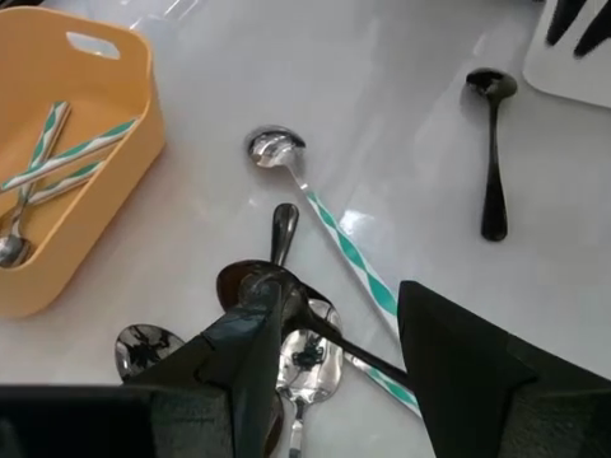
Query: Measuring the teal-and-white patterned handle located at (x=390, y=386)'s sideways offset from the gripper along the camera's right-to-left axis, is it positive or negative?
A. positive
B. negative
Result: B. negative
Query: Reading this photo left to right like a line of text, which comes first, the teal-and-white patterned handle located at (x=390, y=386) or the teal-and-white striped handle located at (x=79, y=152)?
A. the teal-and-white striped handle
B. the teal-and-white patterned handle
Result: A. the teal-and-white striped handle
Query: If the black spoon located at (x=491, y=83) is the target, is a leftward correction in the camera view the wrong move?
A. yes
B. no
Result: A. yes
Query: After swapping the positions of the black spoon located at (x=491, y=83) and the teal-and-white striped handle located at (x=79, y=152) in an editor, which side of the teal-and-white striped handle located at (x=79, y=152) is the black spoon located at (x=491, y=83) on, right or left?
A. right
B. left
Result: B. left
